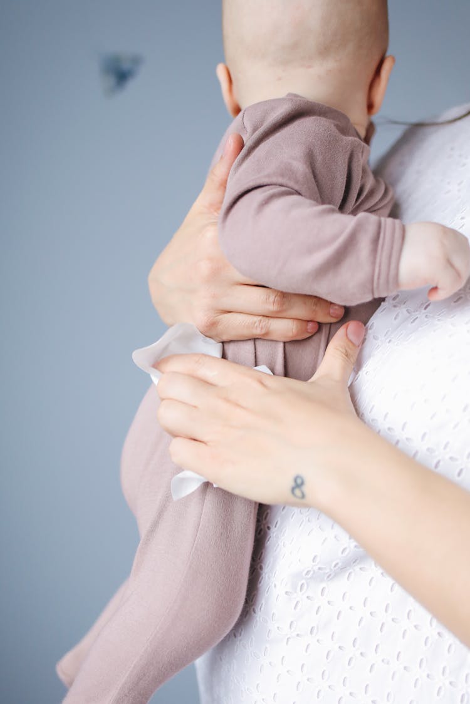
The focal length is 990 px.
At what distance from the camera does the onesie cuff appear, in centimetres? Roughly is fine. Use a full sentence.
The onesie cuff has a depth from the camera of 66 cm.
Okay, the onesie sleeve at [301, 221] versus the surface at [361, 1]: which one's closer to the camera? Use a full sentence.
The onesie sleeve at [301, 221] and the surface at [361, 1] differ in depth, and the closer of them is the onesie sleeve at [301, 221].
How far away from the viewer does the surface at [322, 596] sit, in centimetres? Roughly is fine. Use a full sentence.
From the lens, the surface at [322, 596] is about 70 cm away.
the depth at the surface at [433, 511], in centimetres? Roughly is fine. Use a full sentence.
The surface at [433, 511] is at a depth of 59 cm.
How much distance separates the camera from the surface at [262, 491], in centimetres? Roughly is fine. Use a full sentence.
The distance between the lens and the surface at [262, 491] is 66 cm.
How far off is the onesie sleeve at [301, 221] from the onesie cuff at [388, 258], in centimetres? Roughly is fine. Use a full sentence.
The Euclidean distance from the onesie cuff at [388, 258] to the onesie sleeve at [301, 221] measures 7 cm.
